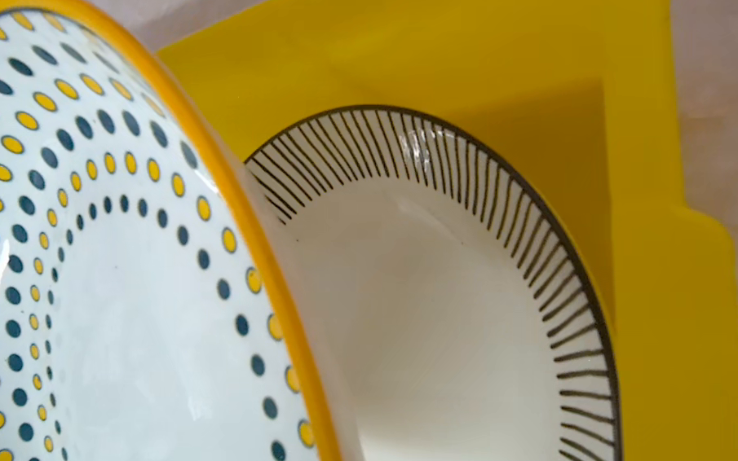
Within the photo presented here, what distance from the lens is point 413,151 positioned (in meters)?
0.21

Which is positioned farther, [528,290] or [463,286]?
[463,286]

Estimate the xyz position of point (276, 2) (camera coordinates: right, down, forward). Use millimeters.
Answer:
(-32, -73, 188)

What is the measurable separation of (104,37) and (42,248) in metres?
0.11

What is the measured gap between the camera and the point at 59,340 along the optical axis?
0.19m

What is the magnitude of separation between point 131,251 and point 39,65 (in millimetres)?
50

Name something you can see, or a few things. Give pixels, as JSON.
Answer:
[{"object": "line-rimmed plate", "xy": [446, 364]}]

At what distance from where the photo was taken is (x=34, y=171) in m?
0.17

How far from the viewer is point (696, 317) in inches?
4.11

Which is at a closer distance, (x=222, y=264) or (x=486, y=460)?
(x=222, y=264)

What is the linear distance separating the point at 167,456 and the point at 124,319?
39 millimetres

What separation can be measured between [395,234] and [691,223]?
0.13 metres

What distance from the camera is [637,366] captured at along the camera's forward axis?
11.0 cm

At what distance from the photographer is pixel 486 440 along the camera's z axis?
189 millimetres

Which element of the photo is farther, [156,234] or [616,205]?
[156,234]

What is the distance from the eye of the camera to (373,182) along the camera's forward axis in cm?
22.9

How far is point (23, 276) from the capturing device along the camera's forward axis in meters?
0.19

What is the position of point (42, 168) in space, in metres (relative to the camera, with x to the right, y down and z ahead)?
(-0.099, -0.018, 0.165)
